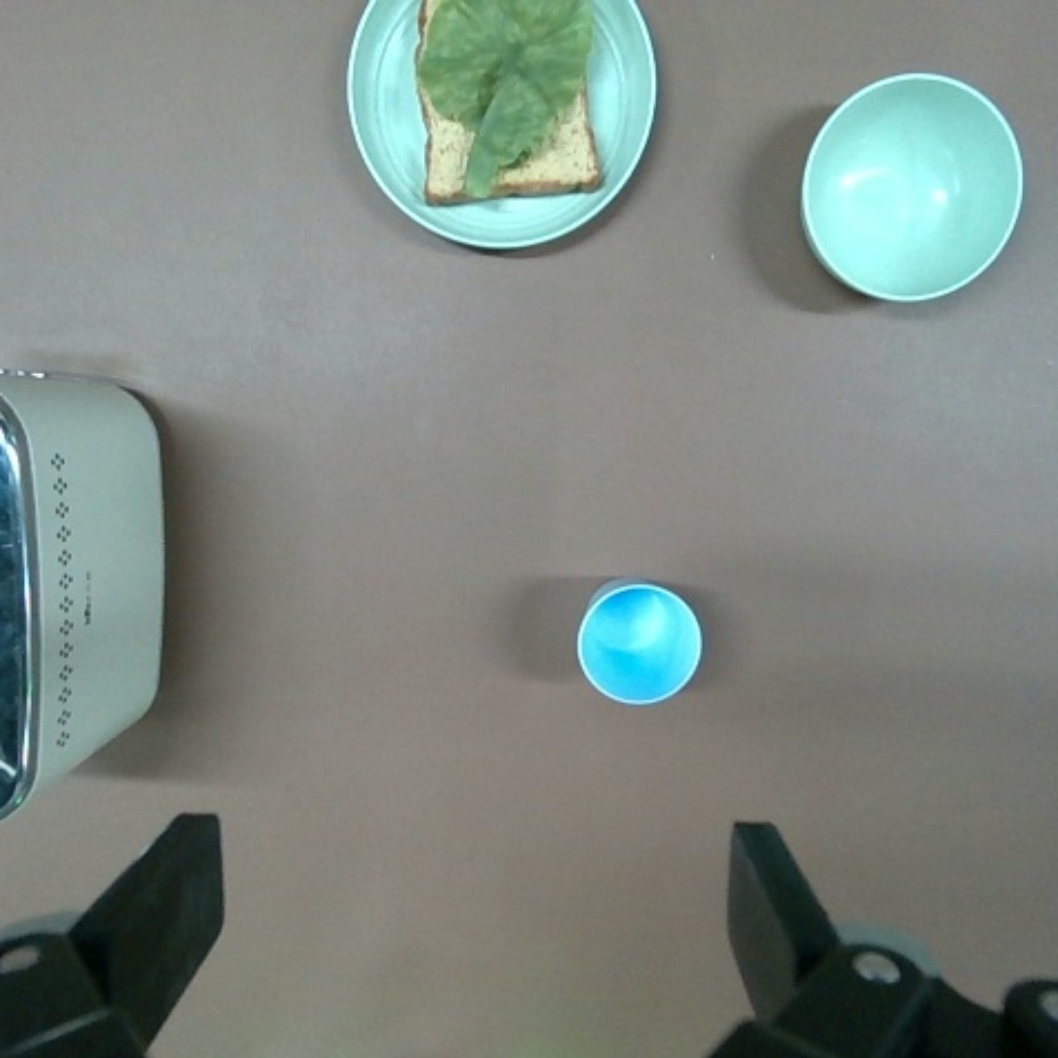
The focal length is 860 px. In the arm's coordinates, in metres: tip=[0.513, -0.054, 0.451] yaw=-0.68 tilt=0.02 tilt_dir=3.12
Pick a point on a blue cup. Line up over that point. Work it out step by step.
Blue cup: pixel (641, 634)
Going straight down, the gripper lands at: (527, 566)
Offset right in the image ≈ 0.079 m
Offset up in the image ≈ -0.047 m
Image right, in the arm's axes = (cos(yaw), sin(yaw)) = (cos(-0.68), sin(-0.68)) = (0.778, -0.629)
Image up, in the arm's axes = (-sin(yaw), cos(yaw)) = (0.629, 0.778)
Move = offset right * image right + offset up * image up = 0.079 * (0.778, -0.629) + (-0.047) * (0.629, 0.778) = (0.032, -0.086) m
Goal = tip + move = (0.513, -0.054) + (0.032, -0.086) = (0.545, -0.140) m
Length of the move = sqrt(0.032^2 + (-0.086)^2) = 0.092 m
Lined up before moving (within 0.02 m)? 0.092 >= 0.02, so no
